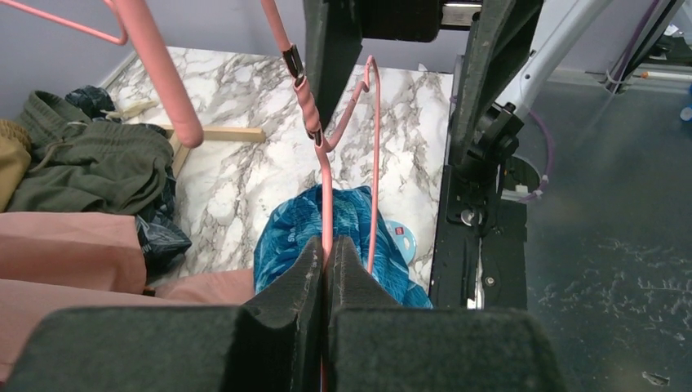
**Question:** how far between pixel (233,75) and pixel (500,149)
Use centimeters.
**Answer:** 57.0 cm

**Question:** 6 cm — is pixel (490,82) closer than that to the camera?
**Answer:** no

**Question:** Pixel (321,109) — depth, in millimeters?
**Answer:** 144 mm

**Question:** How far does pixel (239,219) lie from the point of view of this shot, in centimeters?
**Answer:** 54.2 cm

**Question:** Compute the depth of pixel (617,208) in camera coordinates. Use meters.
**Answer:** 0.520 m

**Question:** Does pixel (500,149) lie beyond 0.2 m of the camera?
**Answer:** yes

